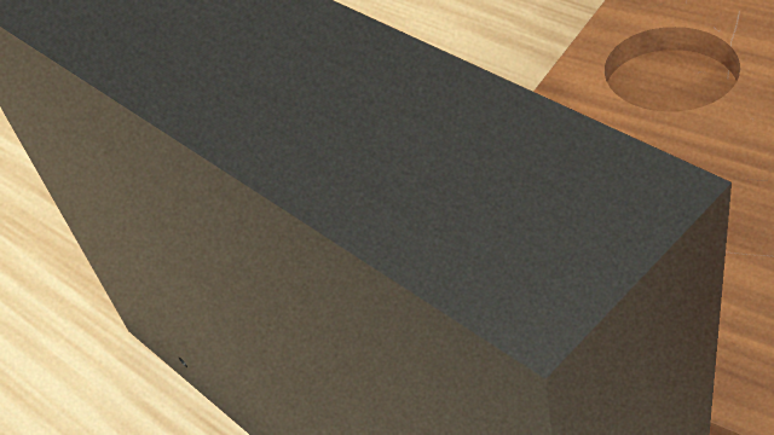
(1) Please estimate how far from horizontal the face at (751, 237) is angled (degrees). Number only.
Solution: 0
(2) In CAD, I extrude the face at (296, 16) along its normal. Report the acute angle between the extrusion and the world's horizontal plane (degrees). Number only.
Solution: 90
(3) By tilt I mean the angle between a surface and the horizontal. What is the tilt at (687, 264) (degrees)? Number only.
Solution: 90
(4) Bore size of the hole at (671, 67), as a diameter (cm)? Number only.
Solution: 4
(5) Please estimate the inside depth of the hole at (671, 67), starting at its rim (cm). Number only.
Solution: 1
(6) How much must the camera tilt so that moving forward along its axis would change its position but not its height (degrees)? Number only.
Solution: 46
